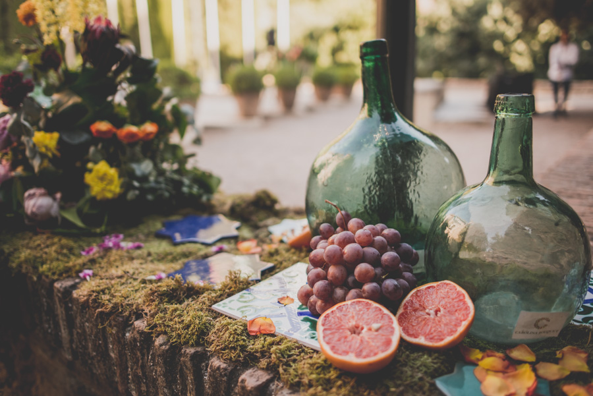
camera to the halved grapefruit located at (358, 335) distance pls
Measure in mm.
709mm
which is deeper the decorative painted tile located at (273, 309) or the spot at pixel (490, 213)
the decorative painted tile located at (273, 309)
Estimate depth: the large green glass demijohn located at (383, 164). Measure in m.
0.872m
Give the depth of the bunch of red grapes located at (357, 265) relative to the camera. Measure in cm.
77.1cm
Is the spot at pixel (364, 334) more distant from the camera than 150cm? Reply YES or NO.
NO
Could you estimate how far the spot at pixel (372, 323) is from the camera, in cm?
72.0cm
